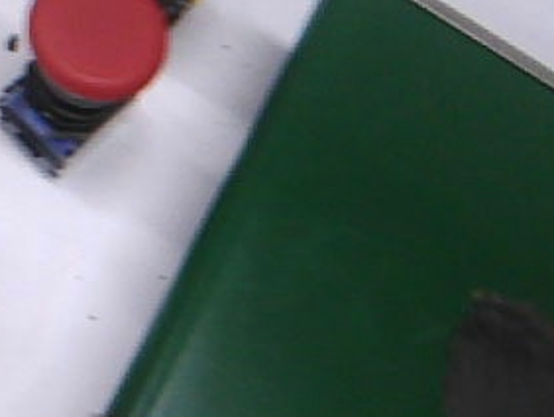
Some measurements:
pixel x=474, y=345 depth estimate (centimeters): 12
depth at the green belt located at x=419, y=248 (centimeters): 27
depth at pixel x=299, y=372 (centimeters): 25
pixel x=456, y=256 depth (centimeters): 28
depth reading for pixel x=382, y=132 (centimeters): 28
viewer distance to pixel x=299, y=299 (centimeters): 26
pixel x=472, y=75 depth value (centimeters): 29
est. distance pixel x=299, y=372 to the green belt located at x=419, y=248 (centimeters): 5
